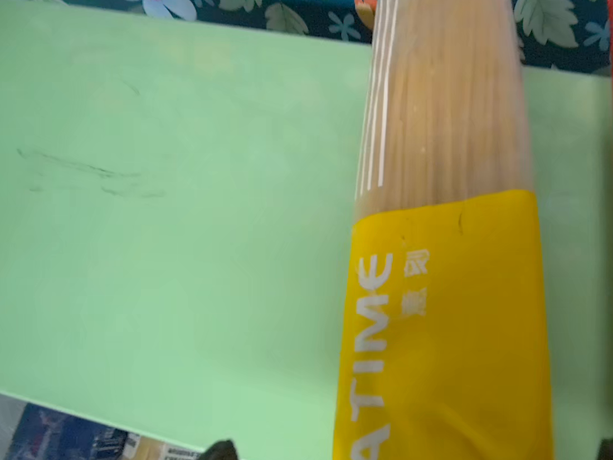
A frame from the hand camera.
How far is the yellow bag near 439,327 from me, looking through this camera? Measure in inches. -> 4.2
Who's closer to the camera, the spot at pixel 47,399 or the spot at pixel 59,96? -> spot at pixel 47,399
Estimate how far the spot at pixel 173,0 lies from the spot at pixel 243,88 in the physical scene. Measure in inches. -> 11.5
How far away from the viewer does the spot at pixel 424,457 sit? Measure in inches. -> 3.8
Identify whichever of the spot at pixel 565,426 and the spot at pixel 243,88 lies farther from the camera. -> spot at pixel 243,88
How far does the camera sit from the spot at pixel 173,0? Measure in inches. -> 17.7
